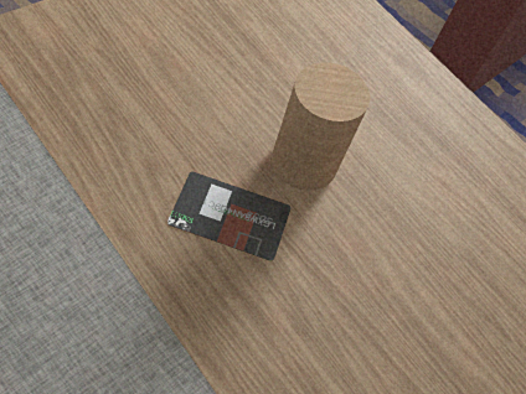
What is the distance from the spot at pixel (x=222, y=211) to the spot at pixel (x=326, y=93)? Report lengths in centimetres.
12.0 cm

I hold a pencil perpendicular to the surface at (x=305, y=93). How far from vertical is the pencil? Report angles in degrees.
0°

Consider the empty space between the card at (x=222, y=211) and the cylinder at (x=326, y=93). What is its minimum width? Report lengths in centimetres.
1.9 cm

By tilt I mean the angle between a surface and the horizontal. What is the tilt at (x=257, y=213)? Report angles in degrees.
0°

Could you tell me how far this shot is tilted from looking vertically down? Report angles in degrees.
35°

